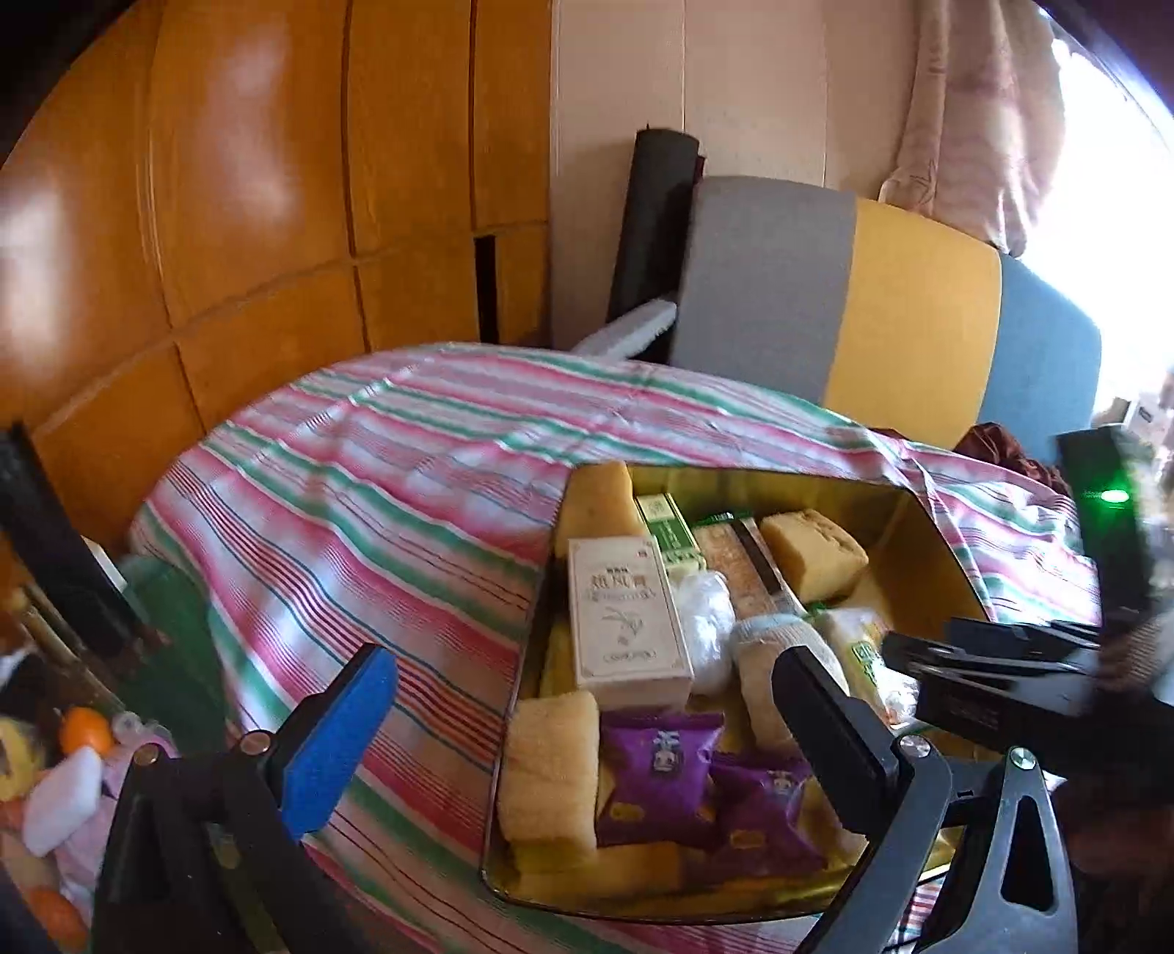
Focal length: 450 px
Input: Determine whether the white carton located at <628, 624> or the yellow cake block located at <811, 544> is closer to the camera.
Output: the white carton
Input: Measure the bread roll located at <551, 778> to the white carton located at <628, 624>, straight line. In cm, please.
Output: 8.3 cm
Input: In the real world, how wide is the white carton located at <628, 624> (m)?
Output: 0.051 m
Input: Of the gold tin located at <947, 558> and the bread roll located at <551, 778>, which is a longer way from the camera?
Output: the gold tin
